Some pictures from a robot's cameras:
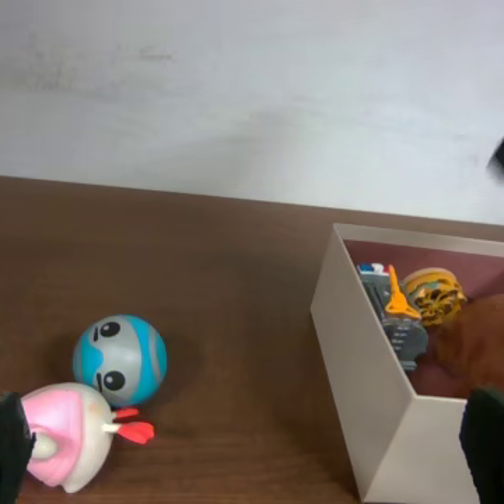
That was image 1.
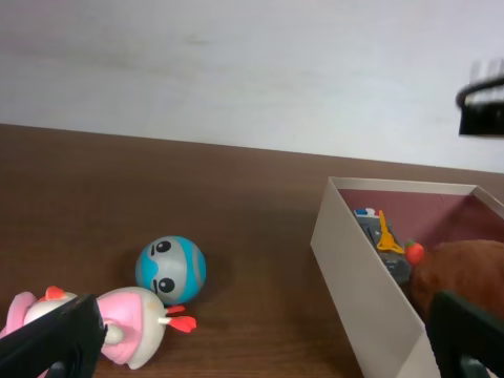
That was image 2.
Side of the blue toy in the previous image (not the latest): left.
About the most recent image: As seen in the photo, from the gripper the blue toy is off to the left.
